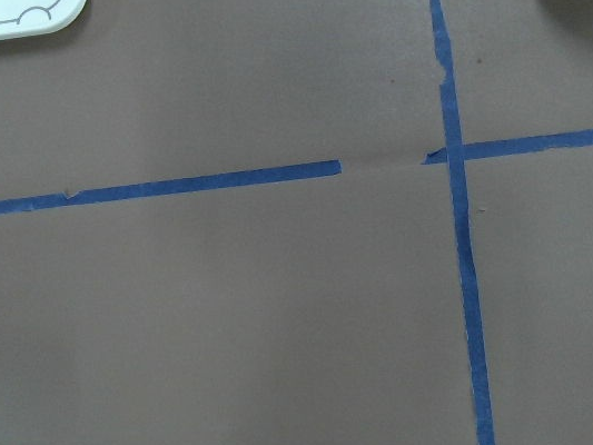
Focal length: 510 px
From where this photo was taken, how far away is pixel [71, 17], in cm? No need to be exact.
38
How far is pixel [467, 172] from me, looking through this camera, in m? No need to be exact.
0.32
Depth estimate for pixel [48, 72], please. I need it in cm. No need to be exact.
38
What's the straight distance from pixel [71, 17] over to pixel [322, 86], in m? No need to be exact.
0.19
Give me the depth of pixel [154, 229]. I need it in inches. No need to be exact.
14
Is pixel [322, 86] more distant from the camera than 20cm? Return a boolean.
True
